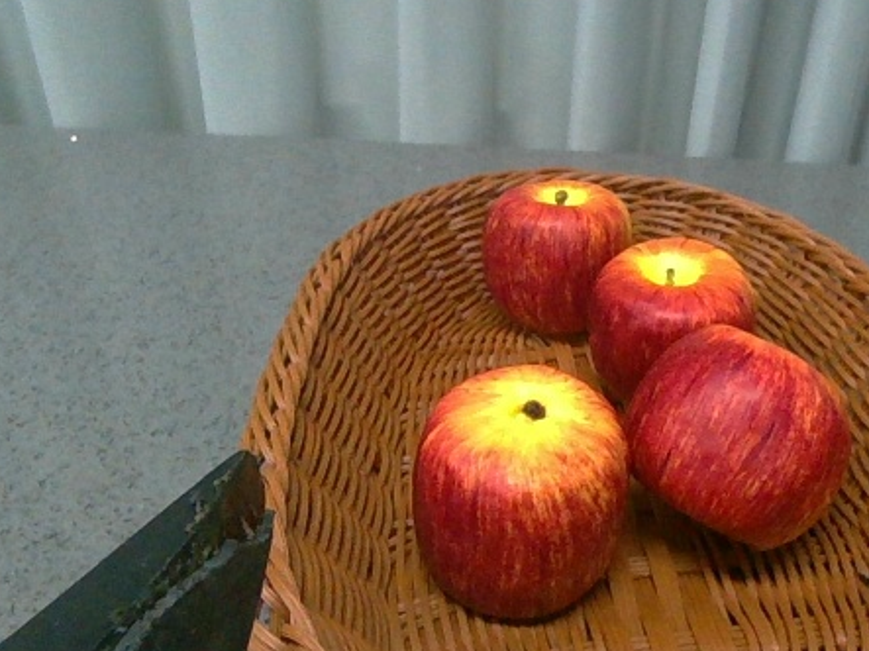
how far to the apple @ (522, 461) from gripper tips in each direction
left: 0.6 centimetres, down: 8.4 centimetres, forward: 8.9 centimetres

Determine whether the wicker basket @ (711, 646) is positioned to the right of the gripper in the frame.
yes

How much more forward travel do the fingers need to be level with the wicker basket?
approximately 7.2 centimetres

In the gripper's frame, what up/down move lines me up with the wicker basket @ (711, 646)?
down: 14.3 centimetres

